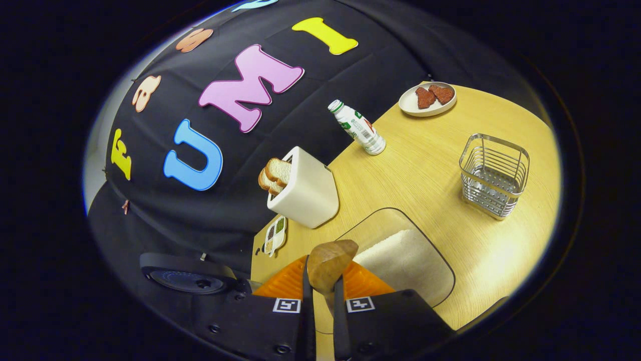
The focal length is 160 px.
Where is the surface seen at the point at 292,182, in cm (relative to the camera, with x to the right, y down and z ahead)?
(-6.5, -0.4, 35.6)

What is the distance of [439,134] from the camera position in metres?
0.29

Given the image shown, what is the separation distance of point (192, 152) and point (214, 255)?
0.69 metres

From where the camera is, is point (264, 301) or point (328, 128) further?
point (328, 128)

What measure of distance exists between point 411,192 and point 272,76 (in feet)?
2.05

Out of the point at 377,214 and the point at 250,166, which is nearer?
the point at 377,214

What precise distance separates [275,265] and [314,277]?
1.639 feet

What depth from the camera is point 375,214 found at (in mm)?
328

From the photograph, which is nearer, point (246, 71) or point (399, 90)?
point (246, 71)

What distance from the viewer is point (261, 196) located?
2.307 ft

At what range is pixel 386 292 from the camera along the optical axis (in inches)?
2.76

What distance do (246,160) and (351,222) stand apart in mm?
497

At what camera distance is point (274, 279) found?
0.09 meters

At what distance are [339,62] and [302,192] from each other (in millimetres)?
592

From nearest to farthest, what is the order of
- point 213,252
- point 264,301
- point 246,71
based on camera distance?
point 264,301, point 246,71, point 213,252

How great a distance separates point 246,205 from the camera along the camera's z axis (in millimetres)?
706

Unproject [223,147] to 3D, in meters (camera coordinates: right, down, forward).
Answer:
(-0.400, -0.171, 0.556)

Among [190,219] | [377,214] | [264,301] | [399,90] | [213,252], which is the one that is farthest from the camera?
[213,252]

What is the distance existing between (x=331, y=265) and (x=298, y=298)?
1.22 inches

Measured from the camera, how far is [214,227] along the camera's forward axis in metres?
0.70

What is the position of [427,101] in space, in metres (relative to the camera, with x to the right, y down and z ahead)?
(0.317, -0.282, 0.342)

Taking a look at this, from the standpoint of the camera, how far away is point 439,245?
0.609ft

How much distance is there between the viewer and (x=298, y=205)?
381 millimetres
